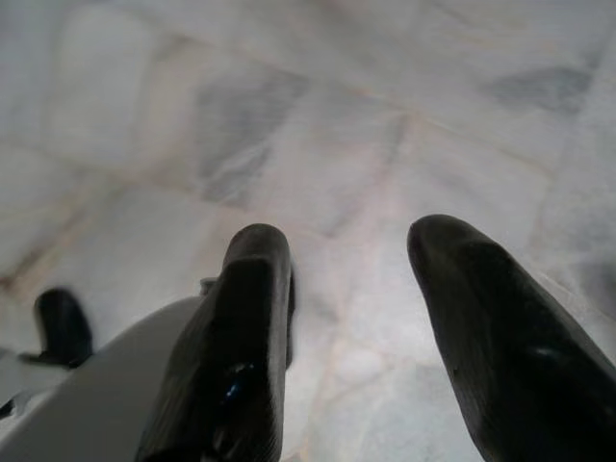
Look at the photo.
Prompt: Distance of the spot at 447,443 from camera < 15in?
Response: No.

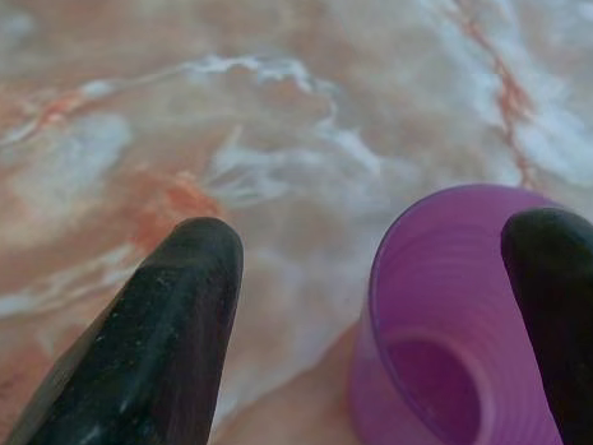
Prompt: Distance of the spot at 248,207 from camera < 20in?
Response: Yes.

